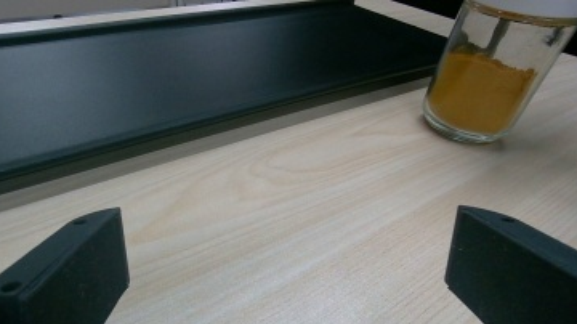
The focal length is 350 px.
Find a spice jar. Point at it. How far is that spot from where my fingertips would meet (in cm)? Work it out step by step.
Where the fingertips would meet: at (286, 215), depth: about 11.4 cm
Spice jar: at (489, 76), depth: about 18.4 cm
Ahead = object depth - fingertip depth = 18.4 - 11.4 = 7.0 cm
Right of the fingertips: about 11.4 cm
Down from the fingertips: about -6.9 cm
Total distance = sqrt(ahead^2 + right^2 + down^2) = sqrt(7.0^2 + 11.4^2 + (-6.9)^2) = 15.1 cm
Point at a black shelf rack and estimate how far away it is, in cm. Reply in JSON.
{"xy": [159, 89], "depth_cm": 21.5}
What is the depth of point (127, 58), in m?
0.246
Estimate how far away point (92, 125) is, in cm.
18.0
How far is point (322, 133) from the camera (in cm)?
20.7
